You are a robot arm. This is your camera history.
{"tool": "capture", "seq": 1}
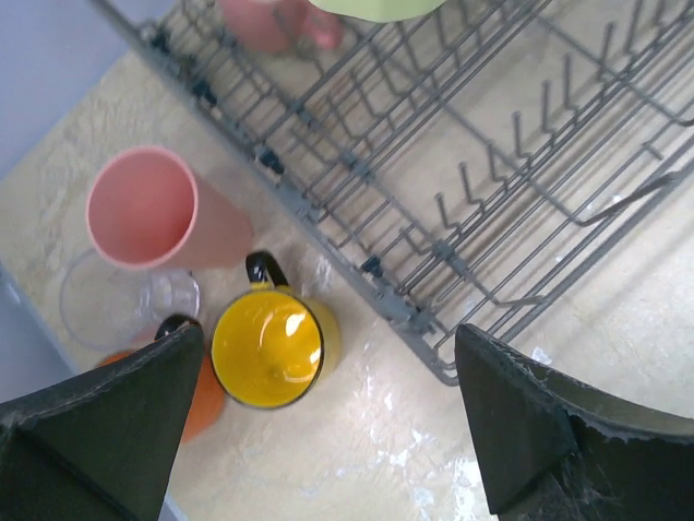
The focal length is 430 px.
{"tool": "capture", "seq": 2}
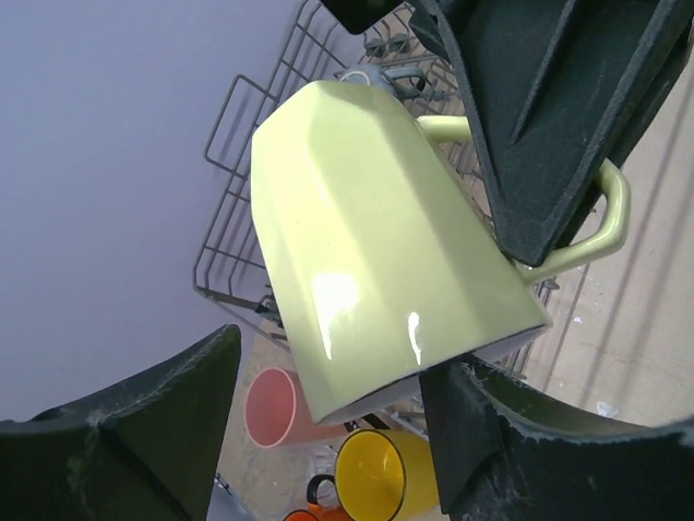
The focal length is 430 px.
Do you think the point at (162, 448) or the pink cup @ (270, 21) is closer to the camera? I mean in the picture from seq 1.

point at (162, 448)

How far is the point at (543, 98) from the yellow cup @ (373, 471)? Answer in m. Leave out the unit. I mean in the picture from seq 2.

0.456

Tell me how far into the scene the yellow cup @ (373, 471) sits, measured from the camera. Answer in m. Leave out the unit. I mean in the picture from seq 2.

0.474

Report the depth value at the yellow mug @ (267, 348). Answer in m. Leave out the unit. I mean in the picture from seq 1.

0.390

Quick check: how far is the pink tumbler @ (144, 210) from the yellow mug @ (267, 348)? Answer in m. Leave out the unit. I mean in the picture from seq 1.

0.159

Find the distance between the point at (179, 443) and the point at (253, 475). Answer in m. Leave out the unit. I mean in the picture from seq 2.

0.621

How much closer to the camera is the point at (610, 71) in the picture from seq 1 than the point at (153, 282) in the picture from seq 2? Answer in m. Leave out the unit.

0.226

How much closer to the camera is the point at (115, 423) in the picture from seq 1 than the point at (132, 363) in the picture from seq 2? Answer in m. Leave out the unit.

0.510

